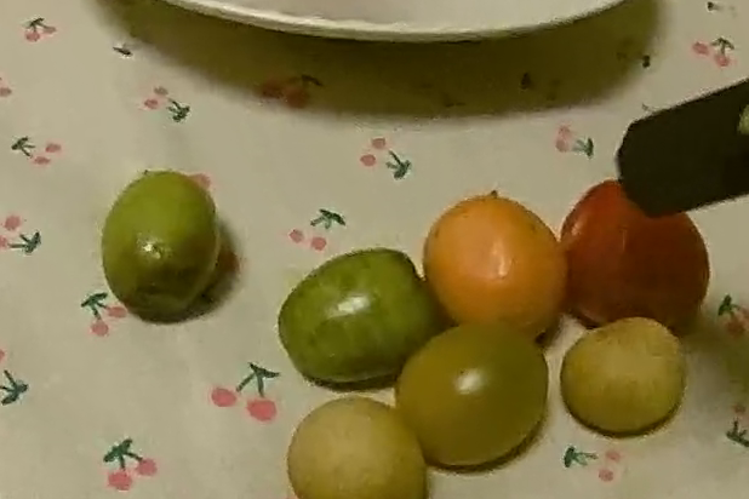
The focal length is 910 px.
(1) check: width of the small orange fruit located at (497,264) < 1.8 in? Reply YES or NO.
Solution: YES
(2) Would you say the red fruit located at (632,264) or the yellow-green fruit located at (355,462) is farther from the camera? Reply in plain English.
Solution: the red fruit
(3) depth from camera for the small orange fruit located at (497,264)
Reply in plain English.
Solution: Somewhere near 7.6 in.
